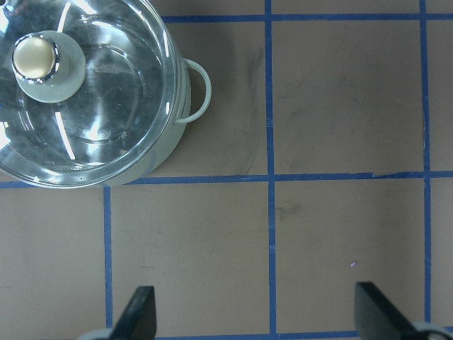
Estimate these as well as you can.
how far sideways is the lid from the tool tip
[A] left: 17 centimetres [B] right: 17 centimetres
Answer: A
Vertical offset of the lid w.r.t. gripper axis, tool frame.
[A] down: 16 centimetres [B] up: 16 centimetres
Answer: B
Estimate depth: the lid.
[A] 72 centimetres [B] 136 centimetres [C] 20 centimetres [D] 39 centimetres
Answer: D
